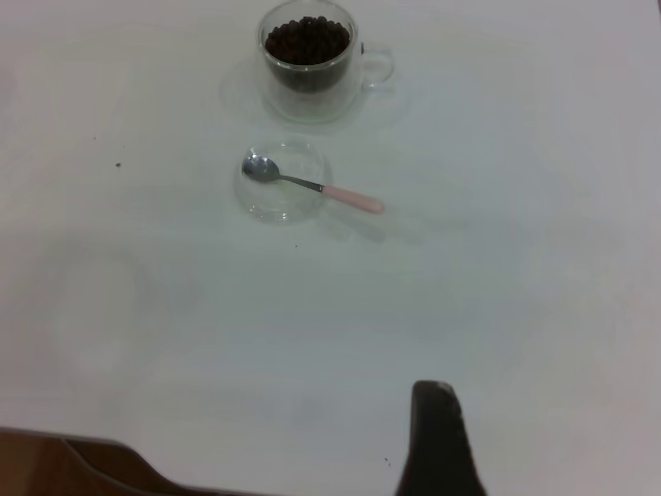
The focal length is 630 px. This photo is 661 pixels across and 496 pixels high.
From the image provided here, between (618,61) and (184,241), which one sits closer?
(184,241)

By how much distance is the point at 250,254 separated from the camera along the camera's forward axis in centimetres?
52.4

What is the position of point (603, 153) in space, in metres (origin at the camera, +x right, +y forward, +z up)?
(0.247, 0.561, 0.089)

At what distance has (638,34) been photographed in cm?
62.7

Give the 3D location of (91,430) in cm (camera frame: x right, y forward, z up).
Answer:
(-16.9, 45.9, -12.8)

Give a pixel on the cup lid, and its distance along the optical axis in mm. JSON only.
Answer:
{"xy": [280, 185], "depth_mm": 556}

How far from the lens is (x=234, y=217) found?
0.542m

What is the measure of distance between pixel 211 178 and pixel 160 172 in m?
0.046

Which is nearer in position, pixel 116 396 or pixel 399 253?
pixel 116 396

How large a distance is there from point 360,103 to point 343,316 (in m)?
0.218

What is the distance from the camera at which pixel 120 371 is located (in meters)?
0.480

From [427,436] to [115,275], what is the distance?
0.457m

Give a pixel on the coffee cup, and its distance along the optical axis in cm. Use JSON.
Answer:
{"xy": [308, 57], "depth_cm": 55.3}

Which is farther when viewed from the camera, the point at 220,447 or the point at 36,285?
the point at 36,285

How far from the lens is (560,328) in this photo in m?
0.486

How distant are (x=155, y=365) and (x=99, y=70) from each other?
315 millimetres

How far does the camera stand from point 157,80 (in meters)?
0.617

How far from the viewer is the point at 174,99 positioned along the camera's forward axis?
60.5cm

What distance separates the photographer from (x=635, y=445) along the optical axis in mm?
443
